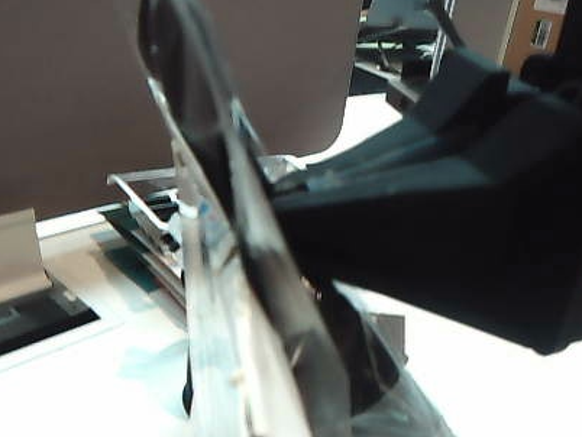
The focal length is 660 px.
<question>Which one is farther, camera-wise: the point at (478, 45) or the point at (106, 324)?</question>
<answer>The point at (478, 45).</answer>
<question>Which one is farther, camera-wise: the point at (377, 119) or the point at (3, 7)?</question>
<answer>The point at (377, 119).</answer>
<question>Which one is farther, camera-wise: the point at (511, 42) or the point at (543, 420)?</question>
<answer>The point at (511, 42).</answer>
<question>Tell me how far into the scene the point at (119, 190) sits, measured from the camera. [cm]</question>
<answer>54.0 cm.</answer>
